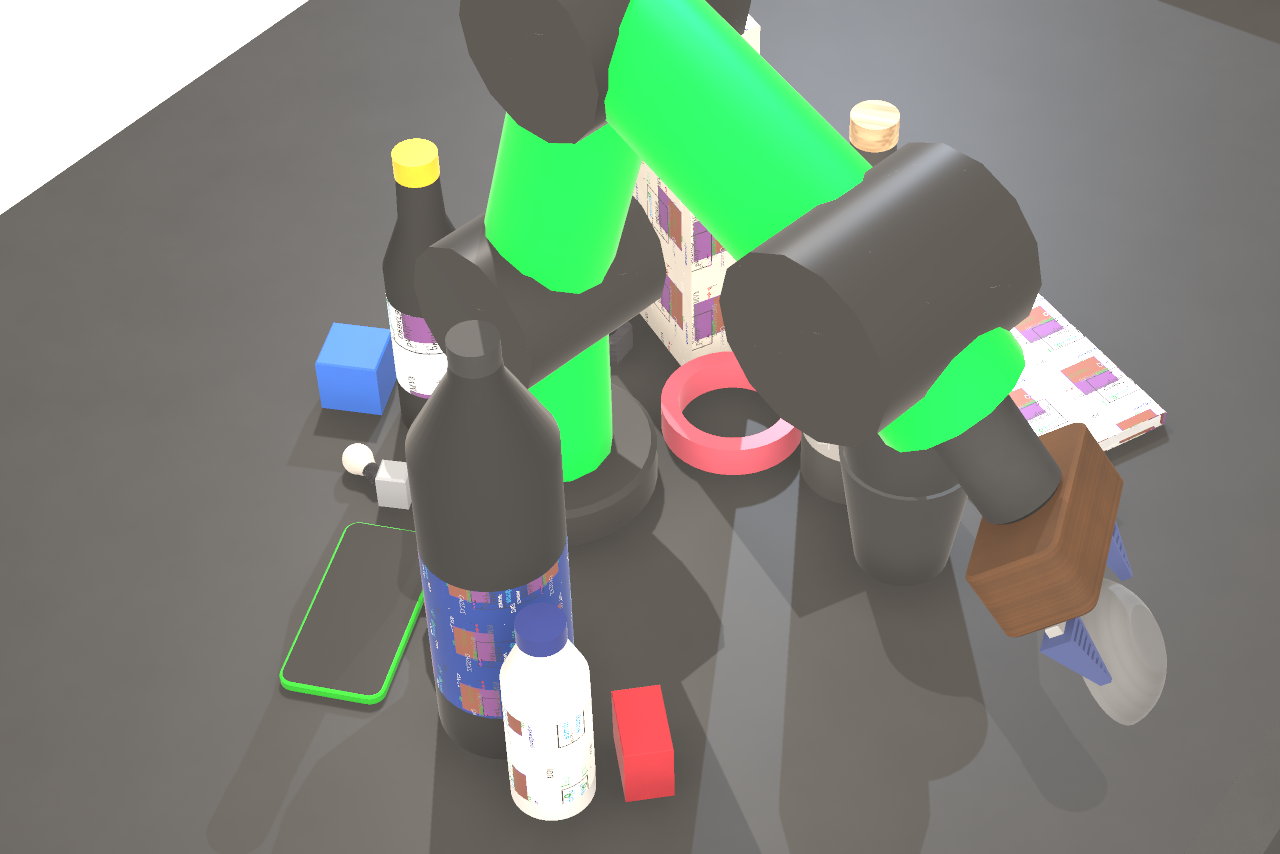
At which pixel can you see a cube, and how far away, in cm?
(356, 369), 166.3 cm

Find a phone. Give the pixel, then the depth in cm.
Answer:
[358,617], 154.4 cm

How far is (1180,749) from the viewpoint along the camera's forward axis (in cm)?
146.2

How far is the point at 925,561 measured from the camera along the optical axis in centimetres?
154.5

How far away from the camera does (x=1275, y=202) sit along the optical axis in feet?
6.038

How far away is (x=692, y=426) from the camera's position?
5.388 feet

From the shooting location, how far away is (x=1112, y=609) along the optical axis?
126.1 centimetres

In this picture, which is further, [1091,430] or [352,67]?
[352,67]

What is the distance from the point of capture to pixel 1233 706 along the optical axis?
4.874ft

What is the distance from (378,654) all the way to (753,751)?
0.250m

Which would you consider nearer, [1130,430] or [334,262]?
[1130,430]

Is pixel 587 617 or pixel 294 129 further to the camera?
pixel 294 129

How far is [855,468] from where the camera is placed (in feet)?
5.113

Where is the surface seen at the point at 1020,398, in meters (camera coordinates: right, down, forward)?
(0.268, -0.020, 1.671)

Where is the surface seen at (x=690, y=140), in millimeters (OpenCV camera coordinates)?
(26, -147, 1220)

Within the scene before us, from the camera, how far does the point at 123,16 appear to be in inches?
131.96

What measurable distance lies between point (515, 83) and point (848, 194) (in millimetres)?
233

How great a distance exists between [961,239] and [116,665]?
669 millimetres

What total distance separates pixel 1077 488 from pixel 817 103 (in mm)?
781
